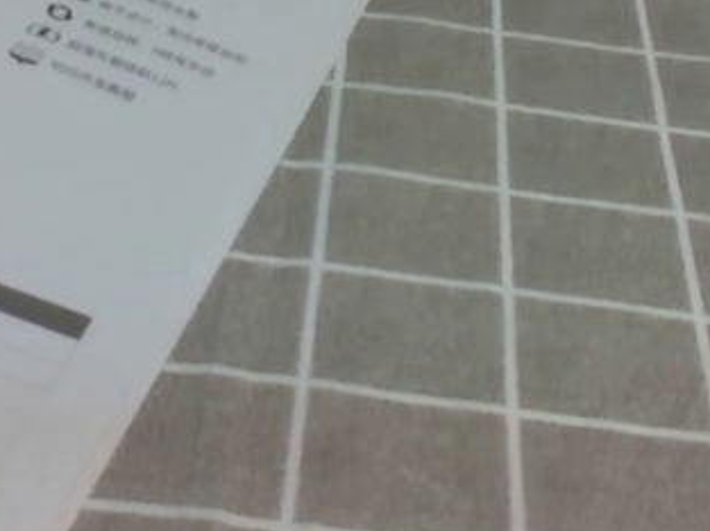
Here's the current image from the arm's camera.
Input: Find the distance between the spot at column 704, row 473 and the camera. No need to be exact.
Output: 0.31 meters
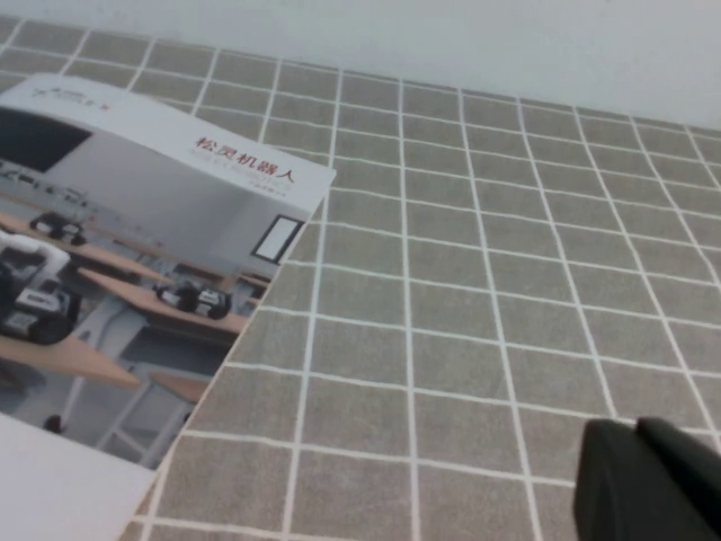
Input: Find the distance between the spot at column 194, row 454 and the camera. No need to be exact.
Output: 0.26 meters
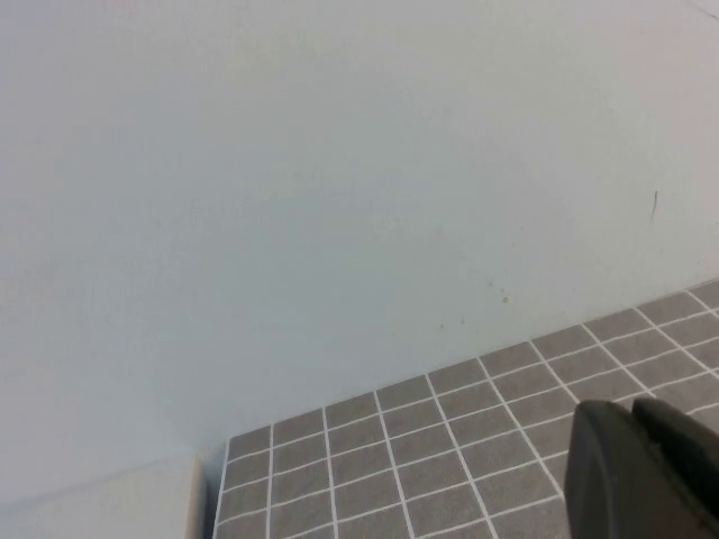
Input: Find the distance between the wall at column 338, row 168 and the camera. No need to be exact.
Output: 0.55 meters
